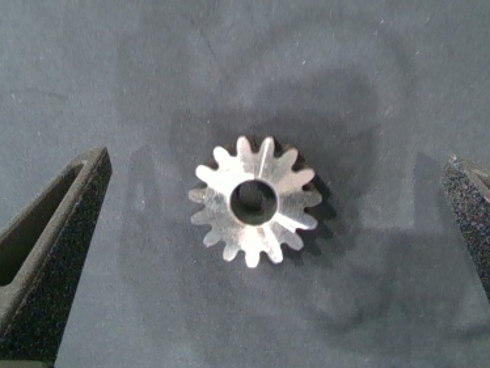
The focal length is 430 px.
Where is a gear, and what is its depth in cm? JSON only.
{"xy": [257, 197], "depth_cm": 14.7}
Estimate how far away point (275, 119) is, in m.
0.15
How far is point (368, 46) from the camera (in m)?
0.15
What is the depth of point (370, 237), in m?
0.16
